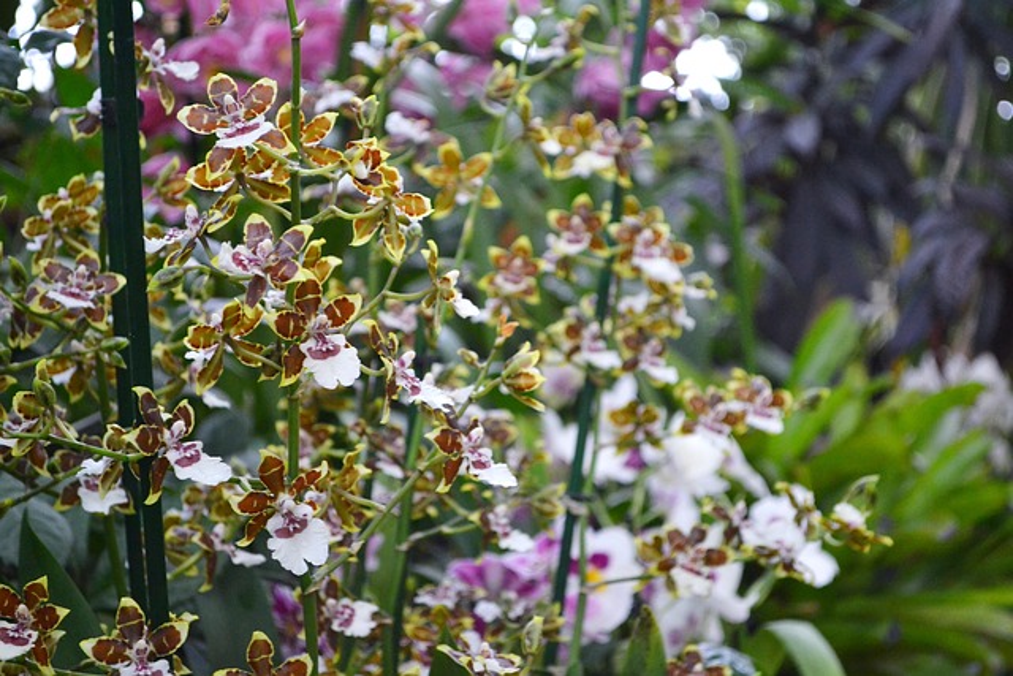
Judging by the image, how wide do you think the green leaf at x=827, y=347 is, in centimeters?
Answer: I'd put it at 4.4 cm.
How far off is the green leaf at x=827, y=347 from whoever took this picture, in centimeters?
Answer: 154.1 cm.
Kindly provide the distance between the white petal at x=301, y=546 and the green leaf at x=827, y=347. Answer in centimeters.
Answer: It's about 86.7 cm.
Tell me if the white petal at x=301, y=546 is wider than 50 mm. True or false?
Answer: false
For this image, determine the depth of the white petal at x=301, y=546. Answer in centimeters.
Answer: Its depth is about 76.6 cm.
